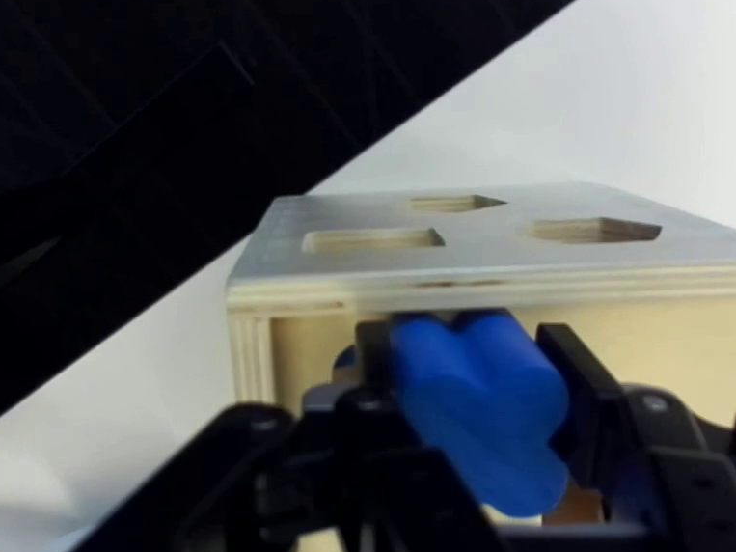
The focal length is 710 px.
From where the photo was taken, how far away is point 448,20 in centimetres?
103.7

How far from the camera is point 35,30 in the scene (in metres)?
1.023

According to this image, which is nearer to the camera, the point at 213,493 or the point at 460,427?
the point at 213,493

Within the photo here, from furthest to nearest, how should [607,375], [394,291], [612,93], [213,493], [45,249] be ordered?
1. [45,249]
2. [612,93]
3. [394,291]
4. [607,375]
5. [213,493]

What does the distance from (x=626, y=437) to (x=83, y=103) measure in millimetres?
1081

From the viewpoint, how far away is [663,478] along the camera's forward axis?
0.098 meters

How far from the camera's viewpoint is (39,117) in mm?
1053

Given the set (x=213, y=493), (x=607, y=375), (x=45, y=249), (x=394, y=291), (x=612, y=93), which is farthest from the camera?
(x=45, y=249)

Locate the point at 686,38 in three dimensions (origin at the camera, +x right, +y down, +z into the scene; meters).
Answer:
(0.133, -0.100, 0.306)

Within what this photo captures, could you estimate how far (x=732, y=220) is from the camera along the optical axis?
327mm

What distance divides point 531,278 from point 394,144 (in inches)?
5.77

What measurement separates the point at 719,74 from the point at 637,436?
247mm

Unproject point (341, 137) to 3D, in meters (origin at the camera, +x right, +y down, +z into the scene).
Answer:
(-0.040, -0.207, 1.061)

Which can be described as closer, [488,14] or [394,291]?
[394,291]

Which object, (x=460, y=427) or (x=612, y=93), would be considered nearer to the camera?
(x=460, y=427)

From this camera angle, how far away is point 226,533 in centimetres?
9.8

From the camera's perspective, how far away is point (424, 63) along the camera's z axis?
1.047m

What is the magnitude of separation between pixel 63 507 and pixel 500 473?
0.271 meters

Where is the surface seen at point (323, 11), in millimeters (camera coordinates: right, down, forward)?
(-65, -381, 1023)

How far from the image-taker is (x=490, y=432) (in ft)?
0.478

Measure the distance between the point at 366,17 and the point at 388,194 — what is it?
796 millimetres

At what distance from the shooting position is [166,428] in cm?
33.3

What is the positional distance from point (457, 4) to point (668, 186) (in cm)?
79.3
